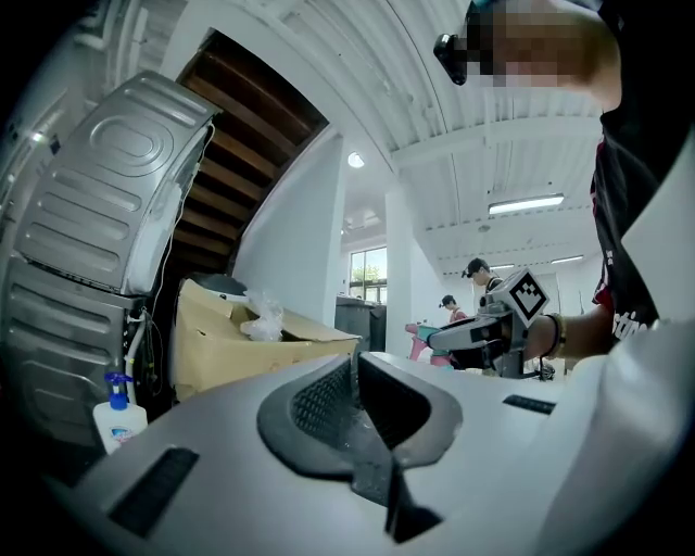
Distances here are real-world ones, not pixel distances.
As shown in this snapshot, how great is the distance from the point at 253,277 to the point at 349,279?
9.850 ft

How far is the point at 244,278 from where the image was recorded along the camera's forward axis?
5.413ft

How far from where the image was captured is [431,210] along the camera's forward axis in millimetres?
2511

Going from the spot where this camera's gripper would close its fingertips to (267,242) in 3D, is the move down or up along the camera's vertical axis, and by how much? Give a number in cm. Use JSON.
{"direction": "up", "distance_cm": 37.8}

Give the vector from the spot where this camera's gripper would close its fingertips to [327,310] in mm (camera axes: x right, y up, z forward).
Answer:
(-125, -132, 765)

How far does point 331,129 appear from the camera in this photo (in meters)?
1.379

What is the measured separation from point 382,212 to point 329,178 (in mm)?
2045

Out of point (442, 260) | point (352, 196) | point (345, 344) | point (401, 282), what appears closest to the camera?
point (345, 344)

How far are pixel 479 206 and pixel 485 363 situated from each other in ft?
10.096

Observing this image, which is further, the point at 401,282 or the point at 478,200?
the point at 478,200

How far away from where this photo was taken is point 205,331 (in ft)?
0.915

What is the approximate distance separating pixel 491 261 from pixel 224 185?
5.832 m

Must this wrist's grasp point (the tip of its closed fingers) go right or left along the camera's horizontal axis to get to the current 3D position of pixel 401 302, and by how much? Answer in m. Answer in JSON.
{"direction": "right", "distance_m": 0.481}

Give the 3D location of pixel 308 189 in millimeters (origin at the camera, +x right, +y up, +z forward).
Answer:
(-338, 732, 1269)

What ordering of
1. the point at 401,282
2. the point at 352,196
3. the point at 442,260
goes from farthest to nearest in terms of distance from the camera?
the point at 442,260 → the point at 352,196 → the point at 401,282

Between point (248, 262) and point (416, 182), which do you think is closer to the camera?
point (248, 262)

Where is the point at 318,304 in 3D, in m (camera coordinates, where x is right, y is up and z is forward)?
(-0.165, -0.157, 0.878)

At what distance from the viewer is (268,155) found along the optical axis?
1.272m

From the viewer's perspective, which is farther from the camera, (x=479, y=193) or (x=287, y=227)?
(x=479, y=193)

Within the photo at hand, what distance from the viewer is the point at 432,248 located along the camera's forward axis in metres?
3.868

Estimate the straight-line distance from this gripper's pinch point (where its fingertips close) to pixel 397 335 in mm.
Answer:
1476

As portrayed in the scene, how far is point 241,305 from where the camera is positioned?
2.503ft

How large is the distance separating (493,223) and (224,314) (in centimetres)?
397.0

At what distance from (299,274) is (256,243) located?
0.993 m

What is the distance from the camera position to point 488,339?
172mm

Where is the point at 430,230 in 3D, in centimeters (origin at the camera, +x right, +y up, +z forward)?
(168.3, 93.7, 311.8)

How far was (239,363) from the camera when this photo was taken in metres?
0.305
